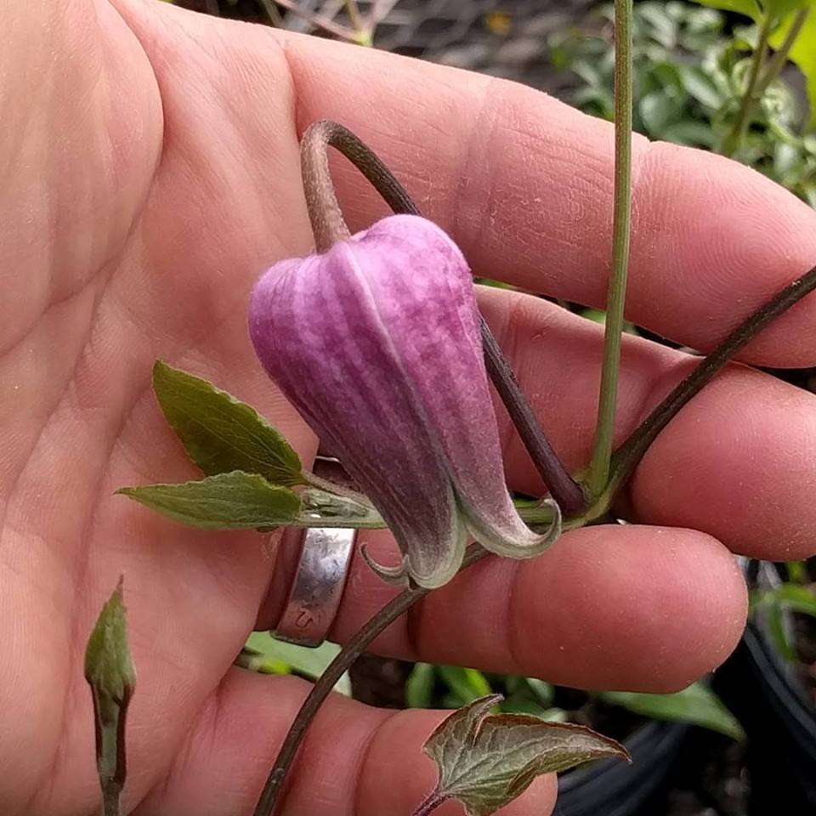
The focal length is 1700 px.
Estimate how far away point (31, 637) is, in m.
0.180
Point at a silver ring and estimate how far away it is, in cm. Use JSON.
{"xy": [316, 586], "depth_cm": 20.7}
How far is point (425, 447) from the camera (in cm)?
15.4
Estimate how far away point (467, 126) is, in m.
0.194
